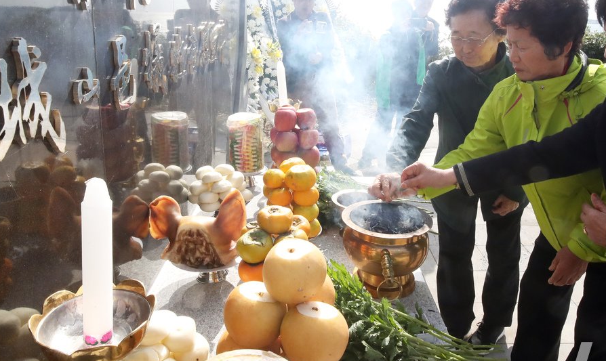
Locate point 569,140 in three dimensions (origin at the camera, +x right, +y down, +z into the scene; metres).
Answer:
(1.29, -0.19, 2.26)

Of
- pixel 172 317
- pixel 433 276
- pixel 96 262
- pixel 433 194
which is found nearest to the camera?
pixel 96 262

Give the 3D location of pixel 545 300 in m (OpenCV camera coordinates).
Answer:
(1.41, 0.70, 2.78)

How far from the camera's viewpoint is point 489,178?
2571mm

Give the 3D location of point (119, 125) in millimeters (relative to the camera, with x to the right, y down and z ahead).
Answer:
(-945, -292, 2692)

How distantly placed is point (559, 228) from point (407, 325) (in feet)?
3.42

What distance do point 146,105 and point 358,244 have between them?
156cm

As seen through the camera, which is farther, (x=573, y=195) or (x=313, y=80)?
(x=313, y=80)

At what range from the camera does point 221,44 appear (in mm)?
5409

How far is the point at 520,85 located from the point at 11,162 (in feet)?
7.84

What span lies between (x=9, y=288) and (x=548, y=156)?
229 centimetres

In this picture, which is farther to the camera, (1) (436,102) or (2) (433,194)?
(1) (436,102)

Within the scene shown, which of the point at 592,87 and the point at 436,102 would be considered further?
the point at 436,102

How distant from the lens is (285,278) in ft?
5.40

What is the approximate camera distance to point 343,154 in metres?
7.15

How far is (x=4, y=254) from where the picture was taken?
171 cm

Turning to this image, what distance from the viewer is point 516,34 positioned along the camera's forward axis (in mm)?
2457

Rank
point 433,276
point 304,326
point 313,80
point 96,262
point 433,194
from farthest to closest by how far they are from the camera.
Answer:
point 313,80, point 433,276, point 433,194, point 304,326, point 96,262

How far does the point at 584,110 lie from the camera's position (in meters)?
2.41

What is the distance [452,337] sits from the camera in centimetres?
219

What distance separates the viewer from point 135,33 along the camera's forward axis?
2919 millimetres

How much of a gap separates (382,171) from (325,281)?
18.9ft

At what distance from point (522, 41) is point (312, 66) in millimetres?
4862
